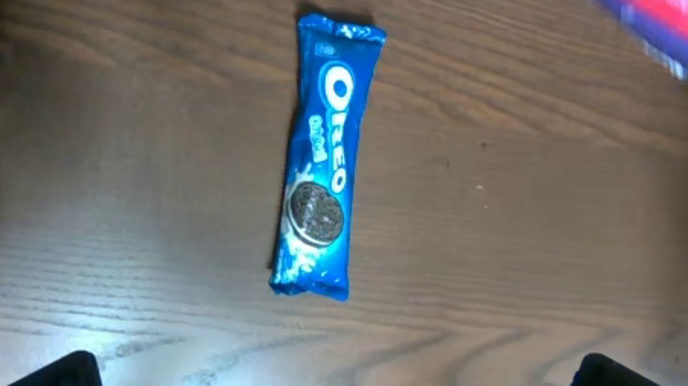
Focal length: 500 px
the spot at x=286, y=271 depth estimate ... 35 cm.
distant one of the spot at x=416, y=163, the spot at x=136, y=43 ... The spot at x=416, y=163.
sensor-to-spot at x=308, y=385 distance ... 38 cm.
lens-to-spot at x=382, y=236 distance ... 40 cm.
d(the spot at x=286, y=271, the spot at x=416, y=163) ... 14 cm.
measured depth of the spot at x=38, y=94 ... 31 cm.
